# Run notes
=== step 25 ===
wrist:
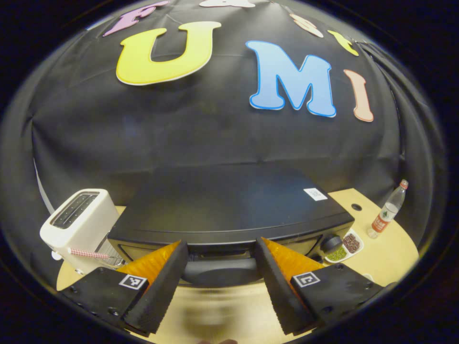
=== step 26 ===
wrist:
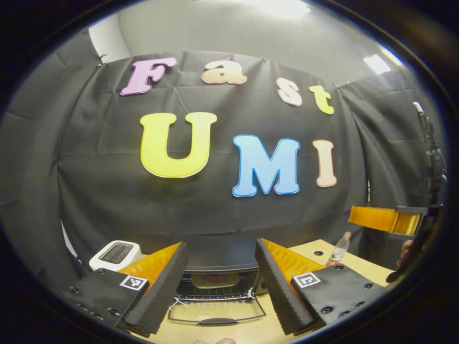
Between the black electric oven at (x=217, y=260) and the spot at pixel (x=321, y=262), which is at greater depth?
spot at pixel (x=321, y=262)

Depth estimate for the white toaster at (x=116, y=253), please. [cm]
33.7

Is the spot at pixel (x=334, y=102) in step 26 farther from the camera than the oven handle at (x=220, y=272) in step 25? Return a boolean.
True

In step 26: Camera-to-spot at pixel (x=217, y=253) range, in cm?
40.3

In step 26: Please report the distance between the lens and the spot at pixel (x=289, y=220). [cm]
71.8

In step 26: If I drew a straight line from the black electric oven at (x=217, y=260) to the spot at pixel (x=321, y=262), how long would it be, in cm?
52.4

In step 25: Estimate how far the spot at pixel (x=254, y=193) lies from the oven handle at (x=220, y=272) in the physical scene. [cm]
14.2

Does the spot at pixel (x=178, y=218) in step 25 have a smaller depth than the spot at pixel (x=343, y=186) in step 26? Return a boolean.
True

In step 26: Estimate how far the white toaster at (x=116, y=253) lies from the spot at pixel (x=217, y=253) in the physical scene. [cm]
35.2

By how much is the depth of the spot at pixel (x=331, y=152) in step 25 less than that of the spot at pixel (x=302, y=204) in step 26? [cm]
24.9

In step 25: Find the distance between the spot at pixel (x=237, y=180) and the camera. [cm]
27.7

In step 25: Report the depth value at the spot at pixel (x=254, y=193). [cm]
23.1

